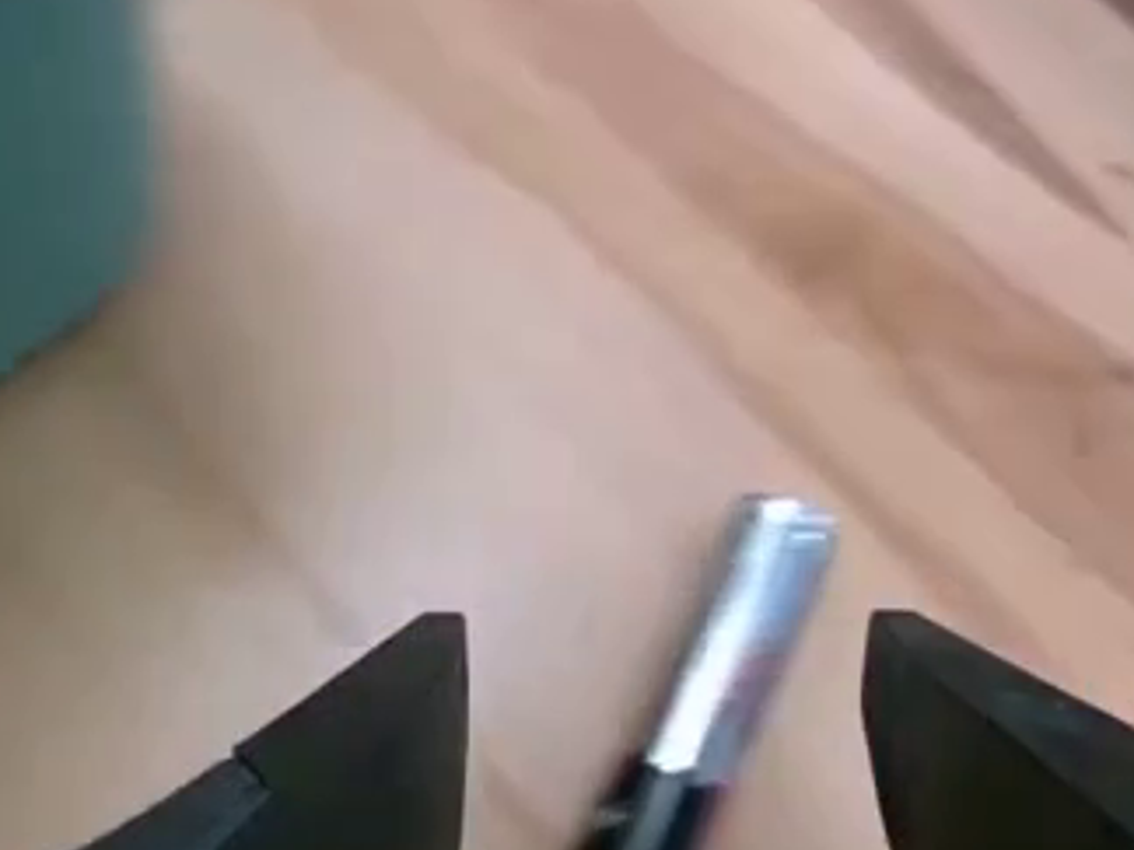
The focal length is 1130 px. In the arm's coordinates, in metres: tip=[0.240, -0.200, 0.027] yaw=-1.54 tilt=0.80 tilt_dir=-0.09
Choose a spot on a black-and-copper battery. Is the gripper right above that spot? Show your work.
Black-and-copper battery: pixel (659, 802)
Spot straight below the gripper: (614, 733)
Error right in the image ≈ 0.005 m
Error up in the image ≈ -0.008 m
Image right, in the arm's axes = (cos(yaw), sin(yaw)) = (cos(-1.54), sin(-1.54)) = (0.031, -1.000)
Image up, in the arm's axes = (-sin(yaw), cos(yaw)) = (1.000, 0.031)
Move = error right * image right + error up * image up = 0.005 * (0.031, -1.000) + (-0.008) * (1.000, 0.031) = (-0.008, -0.005) m
Goal = tip + move = (0.240, -0.200) + (-0.008, -0.005) = (0.232, -0.205) m
Distance to move = sqrt((-0.008)^2 + (-0.005)^2) = 0.009 m
Lined up (within 0.02 m)? 0.009 < 0.02, so yes
